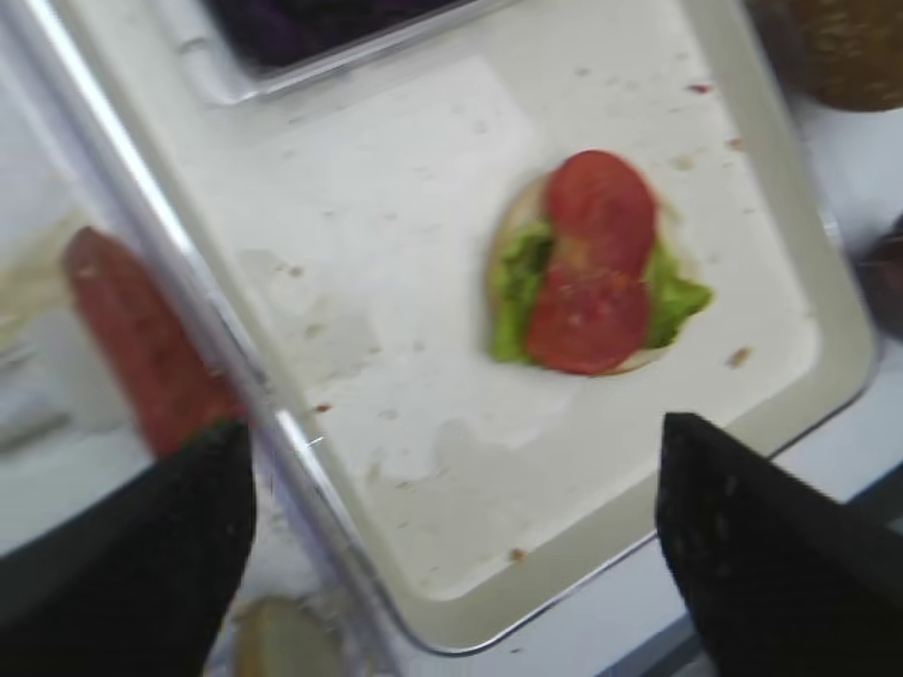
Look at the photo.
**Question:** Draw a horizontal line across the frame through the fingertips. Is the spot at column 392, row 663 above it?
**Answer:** no

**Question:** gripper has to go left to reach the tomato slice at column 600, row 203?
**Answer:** no

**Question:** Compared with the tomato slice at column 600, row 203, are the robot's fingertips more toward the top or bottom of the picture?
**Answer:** bottom

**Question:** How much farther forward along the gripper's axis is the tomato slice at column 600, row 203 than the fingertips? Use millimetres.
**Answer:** 162 mm

